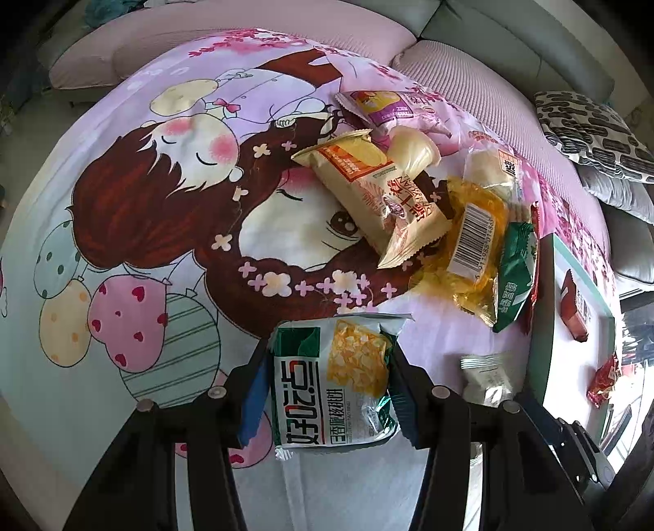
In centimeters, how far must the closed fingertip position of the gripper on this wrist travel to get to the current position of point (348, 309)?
3.0

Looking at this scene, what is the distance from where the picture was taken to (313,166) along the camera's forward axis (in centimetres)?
15.1

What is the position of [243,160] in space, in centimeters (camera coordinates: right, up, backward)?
(-6.0, 8.7, -16.0)

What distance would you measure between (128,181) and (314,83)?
0.191 meters

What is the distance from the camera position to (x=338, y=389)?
0.094m

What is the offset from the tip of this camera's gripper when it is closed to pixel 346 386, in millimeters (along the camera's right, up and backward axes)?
(9, -7, 36)

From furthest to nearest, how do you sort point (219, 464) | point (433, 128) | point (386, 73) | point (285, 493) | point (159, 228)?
point (386, 73) > point (433, 128) > point (159, 228) > point (285, 493) > point (219, 464)

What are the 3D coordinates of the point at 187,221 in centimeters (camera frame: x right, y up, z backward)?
(-8.9, 3.8, -14.0)

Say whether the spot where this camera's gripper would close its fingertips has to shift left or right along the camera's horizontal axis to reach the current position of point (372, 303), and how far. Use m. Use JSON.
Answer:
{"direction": "right", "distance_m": 0.029}

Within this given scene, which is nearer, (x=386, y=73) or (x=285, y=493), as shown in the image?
(x=285, y=493)

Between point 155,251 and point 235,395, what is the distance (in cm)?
10.9

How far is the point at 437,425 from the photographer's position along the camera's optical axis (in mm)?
63

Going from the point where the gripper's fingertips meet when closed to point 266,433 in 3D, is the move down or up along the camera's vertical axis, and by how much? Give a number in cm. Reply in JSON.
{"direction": "down", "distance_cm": 5.0}

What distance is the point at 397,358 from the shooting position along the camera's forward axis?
3.79 inches

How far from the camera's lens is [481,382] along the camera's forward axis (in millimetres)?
141

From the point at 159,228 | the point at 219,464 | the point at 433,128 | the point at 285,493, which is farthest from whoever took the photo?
the point at 433,128

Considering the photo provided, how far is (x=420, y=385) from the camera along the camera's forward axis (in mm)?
82

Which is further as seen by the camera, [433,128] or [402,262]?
[433,128]

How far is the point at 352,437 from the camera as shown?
9.0 centimetres

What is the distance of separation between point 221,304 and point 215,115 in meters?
0.155

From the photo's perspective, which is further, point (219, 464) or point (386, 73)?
point (386, 73)

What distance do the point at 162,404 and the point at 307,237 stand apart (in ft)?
0.449

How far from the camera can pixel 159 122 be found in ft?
0.484

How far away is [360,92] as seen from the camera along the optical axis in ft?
0.579

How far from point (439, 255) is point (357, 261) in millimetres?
60

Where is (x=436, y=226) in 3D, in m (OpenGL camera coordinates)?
(0.074, 0.037, -0.153)

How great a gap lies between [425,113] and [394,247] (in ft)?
0.489
